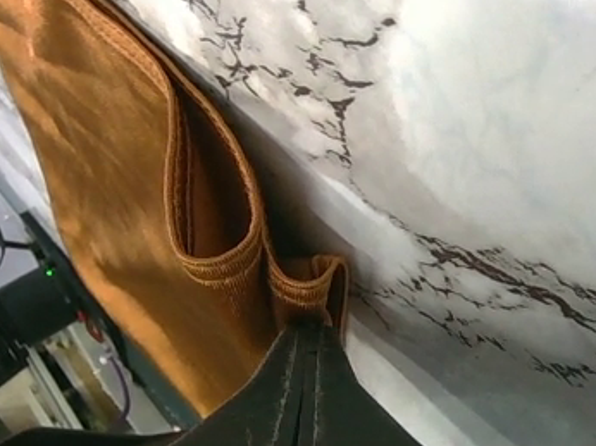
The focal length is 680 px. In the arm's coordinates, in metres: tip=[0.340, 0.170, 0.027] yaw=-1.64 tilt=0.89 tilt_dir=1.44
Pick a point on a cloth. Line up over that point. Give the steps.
Cloth: pixel (145, 171)
Where the gripper would land: (354, 311)
Offset right in the picture ≈ -0.093 m
Offset up in the picture ≈ -0.015 m (measured parallel to the ground, though from here the point appears above the landing spot)
Picture right, in the arm's axes = (cos(yaw), sin(yaw)) = (cos(-1.64), sin(-1.64)) = (-0.069, -0.998)
Picture up, in the arm's axes = (-sin(yaw), cos(yaw)) = (0.998, -0.069)
Move = offset right × picture right + offset up × picture up = -0.093 × (-0.069, -0.998) + (-0.015) × (0.998, -0.069) = (-0.009, 0.094) m
Target = tip + move = (0.340, 0.170) + (-0.009, 0.094) = (0.331, 0.264) m
Length of the move = √((-0.009)² + 0.094²) = 0.094 m
Lined up to begin with (within 0.02 m)? 0.094 ≥ 0.02, so no
